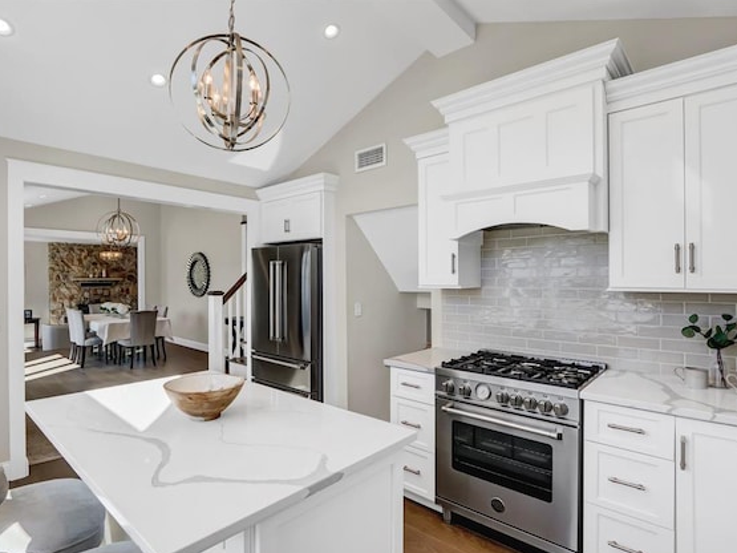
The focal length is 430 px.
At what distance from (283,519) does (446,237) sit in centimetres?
219

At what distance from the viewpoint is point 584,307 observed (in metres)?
2.80

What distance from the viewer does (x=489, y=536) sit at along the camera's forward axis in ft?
8.44

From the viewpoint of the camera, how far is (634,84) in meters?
2.26

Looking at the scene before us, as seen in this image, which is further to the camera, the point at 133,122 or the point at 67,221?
the point at 67,221

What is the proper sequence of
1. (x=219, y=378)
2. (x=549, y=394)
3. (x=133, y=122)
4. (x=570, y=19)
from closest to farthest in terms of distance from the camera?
(x=219, y=378)
(x=549, y=394)
(x=570, y=19)
(x=133, y=122)

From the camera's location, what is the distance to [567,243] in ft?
9.39

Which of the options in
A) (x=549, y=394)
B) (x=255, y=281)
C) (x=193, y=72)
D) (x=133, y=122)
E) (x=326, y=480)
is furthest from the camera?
(x=255, y=281)

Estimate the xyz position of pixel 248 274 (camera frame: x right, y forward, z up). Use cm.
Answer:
(-125, 447, 2)

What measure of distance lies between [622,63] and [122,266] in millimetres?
11306

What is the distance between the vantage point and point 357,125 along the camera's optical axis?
3.92 meters

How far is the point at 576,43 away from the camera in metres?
2.80

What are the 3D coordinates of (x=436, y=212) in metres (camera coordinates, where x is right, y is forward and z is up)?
(0.47, 3.06, 0.45)

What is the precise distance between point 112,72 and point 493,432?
337 centimetres

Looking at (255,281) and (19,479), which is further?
(255,281)

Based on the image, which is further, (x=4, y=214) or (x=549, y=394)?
(x=4, y=214)

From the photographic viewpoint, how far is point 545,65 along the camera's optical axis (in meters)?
2.39

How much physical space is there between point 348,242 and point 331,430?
2.56 meters

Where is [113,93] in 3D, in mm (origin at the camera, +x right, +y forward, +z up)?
(-1833, 3047, 1311)

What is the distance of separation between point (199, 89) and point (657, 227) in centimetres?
223

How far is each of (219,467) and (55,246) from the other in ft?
36.6

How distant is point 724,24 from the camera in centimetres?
235

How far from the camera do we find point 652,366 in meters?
2.55
